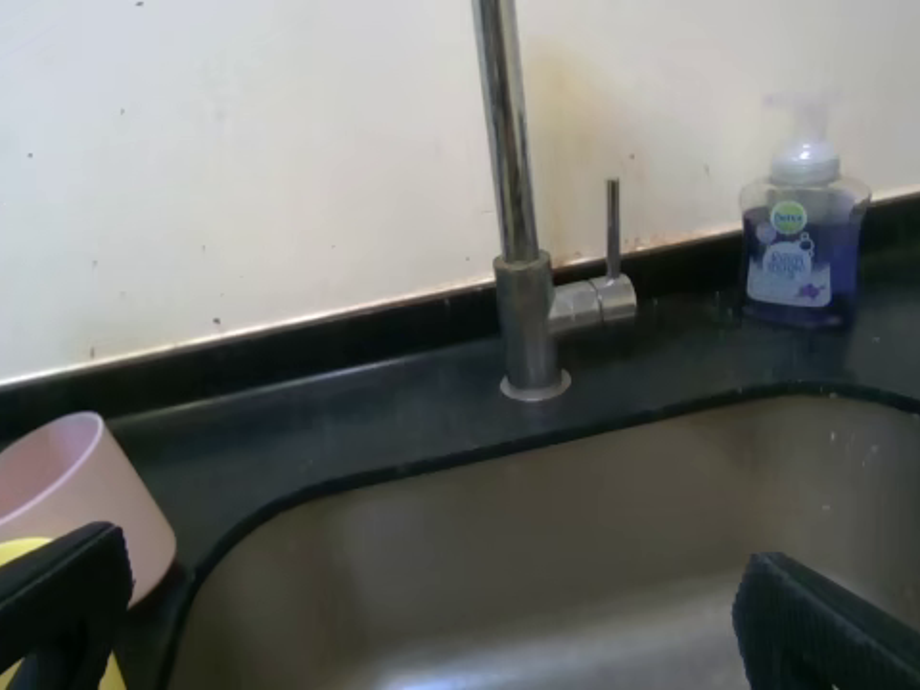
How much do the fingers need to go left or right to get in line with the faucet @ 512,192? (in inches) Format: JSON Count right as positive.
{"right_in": 1.7}
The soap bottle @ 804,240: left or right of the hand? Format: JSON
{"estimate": "right"}
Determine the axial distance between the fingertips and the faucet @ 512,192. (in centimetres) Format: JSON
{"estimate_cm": 30.4}
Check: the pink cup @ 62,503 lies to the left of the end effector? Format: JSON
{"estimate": true}
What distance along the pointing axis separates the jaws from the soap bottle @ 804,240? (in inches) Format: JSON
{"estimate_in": 13.8}
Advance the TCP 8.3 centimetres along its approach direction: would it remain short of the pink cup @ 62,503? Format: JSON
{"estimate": true}
